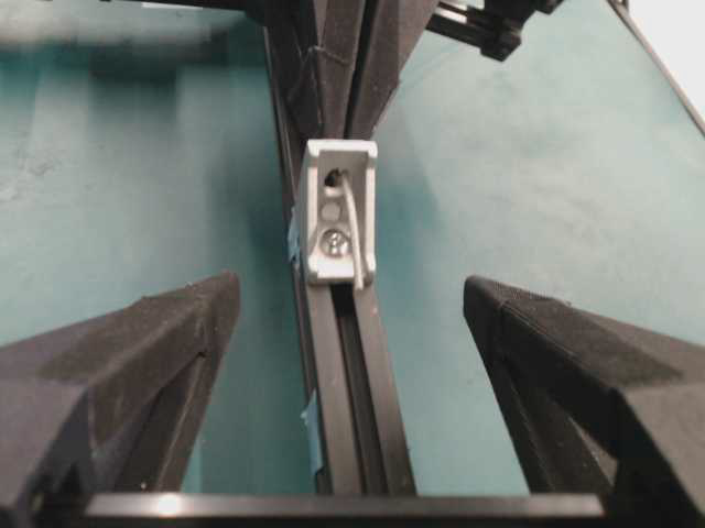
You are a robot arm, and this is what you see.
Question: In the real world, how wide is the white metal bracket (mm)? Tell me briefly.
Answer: 22 millimeters

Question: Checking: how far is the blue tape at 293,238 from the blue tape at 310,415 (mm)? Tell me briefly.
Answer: ~55 millimeters

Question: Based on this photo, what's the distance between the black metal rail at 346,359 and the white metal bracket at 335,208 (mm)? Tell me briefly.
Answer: Roughly 45 millimeters in a straight line.

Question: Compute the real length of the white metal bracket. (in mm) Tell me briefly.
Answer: close to 38 millimeters

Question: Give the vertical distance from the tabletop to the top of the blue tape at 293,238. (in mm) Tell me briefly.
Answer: It reaches 33 millimeters.

